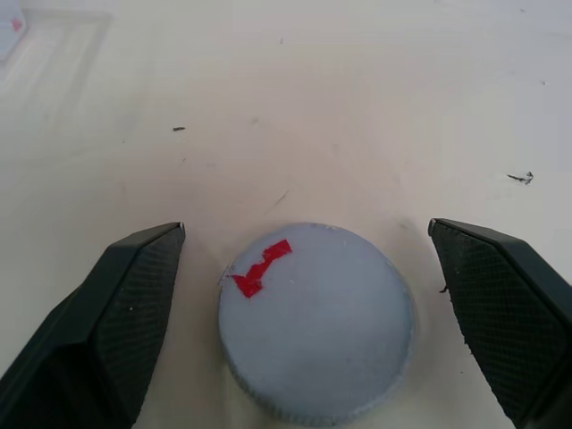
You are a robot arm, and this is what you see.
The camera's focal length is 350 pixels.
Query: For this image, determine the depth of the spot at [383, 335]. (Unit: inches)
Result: 3.1 inches
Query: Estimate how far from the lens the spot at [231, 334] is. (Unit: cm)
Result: 7.7 centimeters
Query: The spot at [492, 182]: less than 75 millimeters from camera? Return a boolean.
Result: False
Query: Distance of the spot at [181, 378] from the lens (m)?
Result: 0.082 meters
